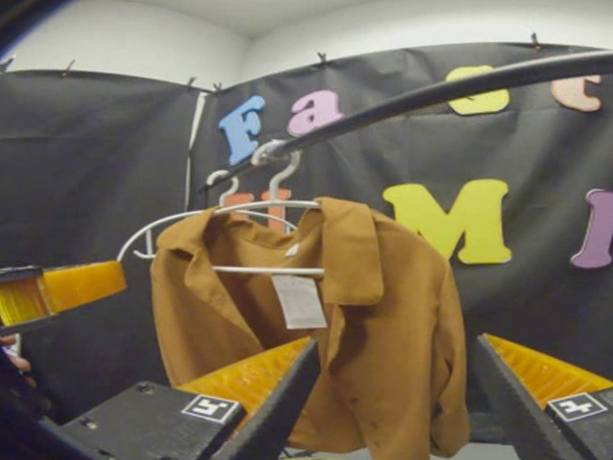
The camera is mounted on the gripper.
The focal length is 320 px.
dist the surface at (292,217) to the surface at (529,71) - 37.4 inches
dist the surface at (140,121) to the surface at (607,411) - 59.5 inches
dist the surface at (515,75) to the surface at (560,424) - 7.5 inches
depth to the surface at (140,121) - 46.3 inches
